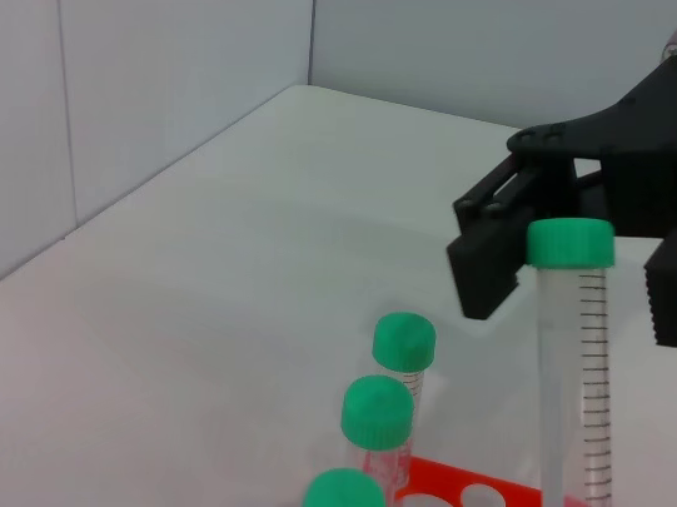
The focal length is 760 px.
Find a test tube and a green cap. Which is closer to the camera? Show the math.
Test tube: pixel (404, 337), depth ≈ 25.1 cm
Green cap: pixel (377, 406), depth ≈ 21.9 cm
Compare the depths: 21.9 < 25.1
Closer: green cap
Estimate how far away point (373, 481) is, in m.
0.20
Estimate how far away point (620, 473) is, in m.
0.37
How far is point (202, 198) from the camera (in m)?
0.56
